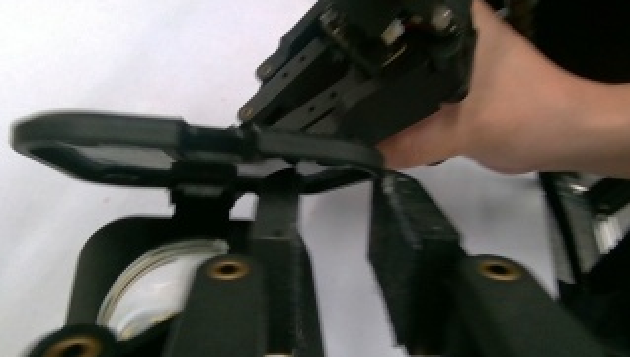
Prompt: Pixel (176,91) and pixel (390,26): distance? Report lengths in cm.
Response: 18.4 cm

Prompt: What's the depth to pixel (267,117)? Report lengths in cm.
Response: 19.2 cm

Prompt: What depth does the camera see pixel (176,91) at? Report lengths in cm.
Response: 29.2 cm

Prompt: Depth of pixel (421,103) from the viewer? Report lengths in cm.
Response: 16.6 cm

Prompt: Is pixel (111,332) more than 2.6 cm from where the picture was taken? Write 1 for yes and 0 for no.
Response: 1

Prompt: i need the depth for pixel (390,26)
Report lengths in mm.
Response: 153 mm

